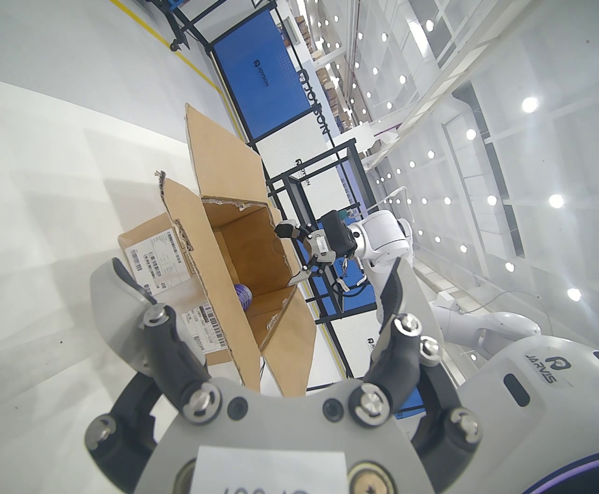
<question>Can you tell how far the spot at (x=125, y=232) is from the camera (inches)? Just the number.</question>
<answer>13.9</answer>
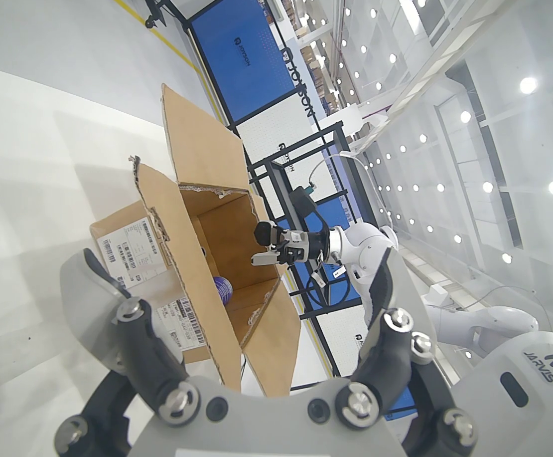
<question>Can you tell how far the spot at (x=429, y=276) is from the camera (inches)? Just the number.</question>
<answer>222.4</answer>
